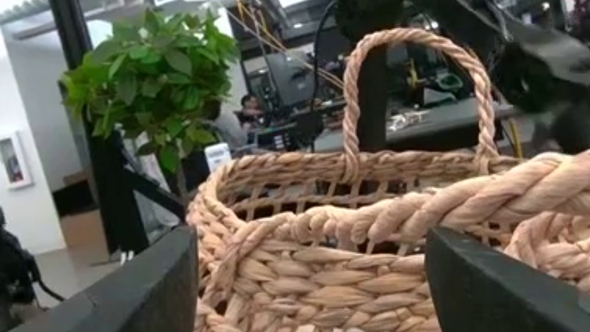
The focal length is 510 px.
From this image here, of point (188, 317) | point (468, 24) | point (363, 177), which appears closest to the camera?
point (188, 317)

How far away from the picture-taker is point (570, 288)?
0.077 metres

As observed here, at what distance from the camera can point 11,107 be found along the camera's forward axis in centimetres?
512.0

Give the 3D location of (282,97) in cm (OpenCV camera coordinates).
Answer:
(-11.0, -57.9, 432.0)

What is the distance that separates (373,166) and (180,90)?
28.2 cm

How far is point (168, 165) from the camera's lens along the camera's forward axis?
64.9 centimetres

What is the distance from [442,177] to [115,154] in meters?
0.509

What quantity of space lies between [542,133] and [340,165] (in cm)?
20.2

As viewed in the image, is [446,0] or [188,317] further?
[446,0]

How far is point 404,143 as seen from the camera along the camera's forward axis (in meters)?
1.054

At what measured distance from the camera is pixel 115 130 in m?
0.709

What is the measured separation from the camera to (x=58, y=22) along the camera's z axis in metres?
0.720

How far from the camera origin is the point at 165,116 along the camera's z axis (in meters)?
0.618

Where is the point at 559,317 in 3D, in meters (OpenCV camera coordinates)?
(0.035, 0.020, 0.068)

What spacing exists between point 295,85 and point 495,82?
383.3cm

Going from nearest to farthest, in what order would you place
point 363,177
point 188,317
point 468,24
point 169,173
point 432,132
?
point 188,317
point 363,177
point 468,24
point 169,173
point 432,132

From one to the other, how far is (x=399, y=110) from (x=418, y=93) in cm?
8.8

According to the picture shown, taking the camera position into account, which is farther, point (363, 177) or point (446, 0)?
point (446, 0)

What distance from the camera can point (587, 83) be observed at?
0.432 meters

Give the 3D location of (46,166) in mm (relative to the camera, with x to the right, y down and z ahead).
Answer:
(-2647, 8, 5284)

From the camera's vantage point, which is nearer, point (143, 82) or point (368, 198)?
point (368, 198)

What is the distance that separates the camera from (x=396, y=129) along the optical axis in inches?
45.21
